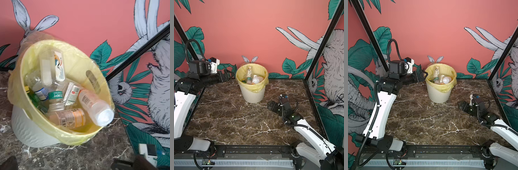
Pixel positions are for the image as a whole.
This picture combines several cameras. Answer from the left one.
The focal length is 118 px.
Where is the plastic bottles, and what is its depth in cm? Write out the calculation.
Location: (93, 105)
Edges: (87, 112), (103, 100)
Span in the image = √((103 - 87)² + (112 - 100)²) = 20 px
Actual span ≈ 5.0 cm
Distance from the camera = focal length × actual span / span in the image = 118 × 5.0 / 20 = 29.5 cm
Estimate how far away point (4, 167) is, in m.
0.08
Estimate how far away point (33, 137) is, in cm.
32.8
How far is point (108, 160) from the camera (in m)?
0.61
